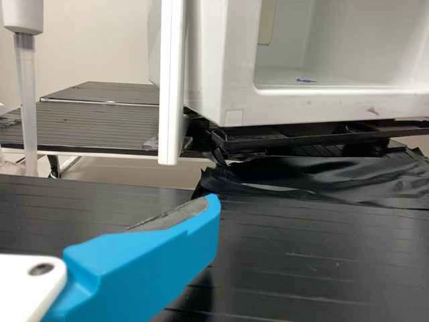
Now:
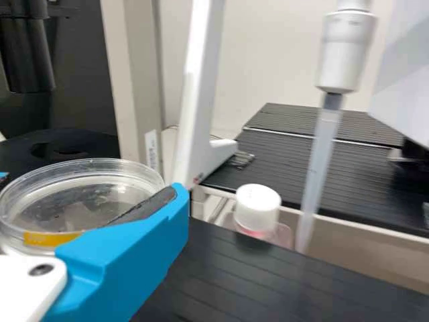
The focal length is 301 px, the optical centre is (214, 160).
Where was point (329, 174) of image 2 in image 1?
[96, 126]
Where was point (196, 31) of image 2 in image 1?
out of view
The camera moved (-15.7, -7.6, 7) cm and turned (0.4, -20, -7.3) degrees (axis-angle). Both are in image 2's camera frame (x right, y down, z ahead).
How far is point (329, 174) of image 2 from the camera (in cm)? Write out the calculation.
In image 1: (96, 126)
Lens distortion: small
Corrected for the turn = (96, 126) rotated by (-0.4, 20, 7.3) degrees = (211, 123)
Shift in x = 211 - 329 = -118 px
Pixels from centre = 211 - 214 = -3 px
Depth = (focal length * move right - pixels from centre * move ahead) / shift = (301 * (-15.7) - (-3) * 7) / (-118) = (-4725.7 - (-21)) / (-118) = -4704.7 / (-118) = 39.9 cm
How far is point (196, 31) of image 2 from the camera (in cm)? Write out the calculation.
In image 1: out of view, so can't triangulate
Depth ~ 29.4 cm
